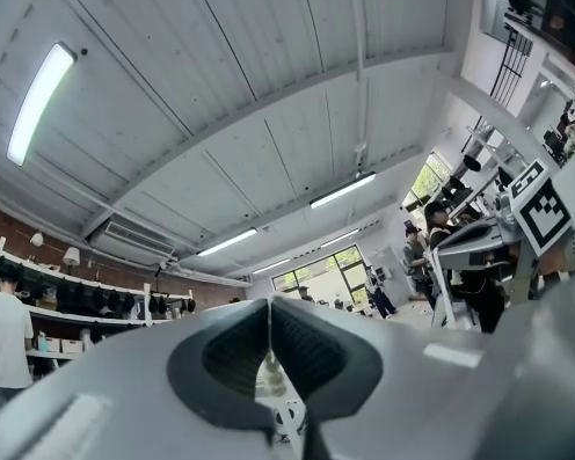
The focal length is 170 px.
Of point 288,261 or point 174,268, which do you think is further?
point 288,261

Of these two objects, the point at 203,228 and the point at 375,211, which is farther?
the point at 375,211

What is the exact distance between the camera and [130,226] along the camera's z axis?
195.9 centimetres

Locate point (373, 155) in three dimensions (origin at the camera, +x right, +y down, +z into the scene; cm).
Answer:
(152.8, -125.9, 275.3)

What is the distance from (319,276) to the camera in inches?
186.81

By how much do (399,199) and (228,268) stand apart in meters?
5.102

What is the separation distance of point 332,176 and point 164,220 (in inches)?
113.94

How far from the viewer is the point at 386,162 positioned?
116.42 inches

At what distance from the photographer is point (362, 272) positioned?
468.1 cm

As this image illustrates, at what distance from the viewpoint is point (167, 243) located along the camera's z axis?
2709mm

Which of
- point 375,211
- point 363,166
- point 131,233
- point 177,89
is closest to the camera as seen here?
point 177,89

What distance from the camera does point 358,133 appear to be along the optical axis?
2.156 metres

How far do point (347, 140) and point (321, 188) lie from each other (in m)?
1.014

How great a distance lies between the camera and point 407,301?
4.622 metres

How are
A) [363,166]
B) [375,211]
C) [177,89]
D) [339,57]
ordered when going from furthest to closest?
[375,211]
[363,166]
[339,57]
[177,89]

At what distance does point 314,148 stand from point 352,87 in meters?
0.900

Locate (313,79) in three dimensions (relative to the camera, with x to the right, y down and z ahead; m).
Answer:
(0.279, -1.388, 1.289)

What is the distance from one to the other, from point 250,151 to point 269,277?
3.930m

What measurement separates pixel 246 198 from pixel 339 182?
1.700m

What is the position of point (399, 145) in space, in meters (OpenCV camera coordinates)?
(2.062, -1.479, 2.705)

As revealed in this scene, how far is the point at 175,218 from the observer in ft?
8.022

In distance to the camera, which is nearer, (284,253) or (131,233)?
(131,233)

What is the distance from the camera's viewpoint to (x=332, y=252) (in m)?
4.931
